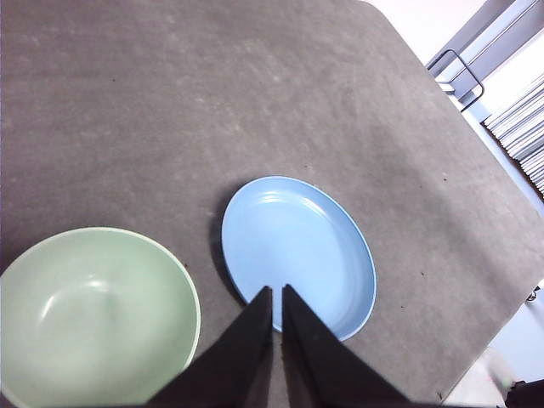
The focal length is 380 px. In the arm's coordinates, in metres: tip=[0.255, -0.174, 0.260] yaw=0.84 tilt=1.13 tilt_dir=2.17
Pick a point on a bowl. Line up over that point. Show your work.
Bowl: pixel (98, 318)
Where the gripper would land: below the picture
Error right in the picture ≈ -0.047 m
Error up in the picture ≈ 0.078 m
Picture right, in the arm's axes = (cos(yaw), sin(yaw)) = (cos(0.84), sin(0.84)) = (0.667, 0.745)
Picture up, in the arm's axes = (-sin(yaw), cos(yaw)) = (-0.745, 0.667)
Move = error right * picture right + error up * picture up = -0.047 * (0.667, 0.745) + 0.078 * (-0.745, 0.667) = (-0.089, 0.017) m
Target = tip + move = (0.255, -0.174) + (-0.089, 0.017) = (0.166, -0.157) m
Distance to move = sqrt((-0.089)^2 + 0.017^2) = 0.091 m
Lined up to begin with (within 0.02 m)? 0.091 >= 0.02, so no
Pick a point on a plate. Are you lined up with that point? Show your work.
Plate: pixel (297, 253)
Where the gripper would land: below the picture
Error right in the picture ≈ 0.139 m
Error up in the picture ≈ 0.193 m
Picture right, in the arm's axes = (cos(yaw), sin(yaw)) = (cos(0.84), sin(0.84)) = (0.667, 0.745)
Picture up, in the arm's axes = (-sin(yaw), cos(yaw)) = (-0.745, 0.667)
Move = error right * picture right + error up * picture up = 0.139 * (0.667, 0.745) + 0.193 * (-0.745, 0.667) = (-0.051, 0.232) m
Target = tip + move = (0.255, -0.174) + (-0.051, 0.232) = (0.204, 0.058) m
Distance to move = sqrt((-0.051)^2 + 0.232^2) = 0.238 m
Lined up (within 0.02 m)? 0.238 >= 0.02, so no
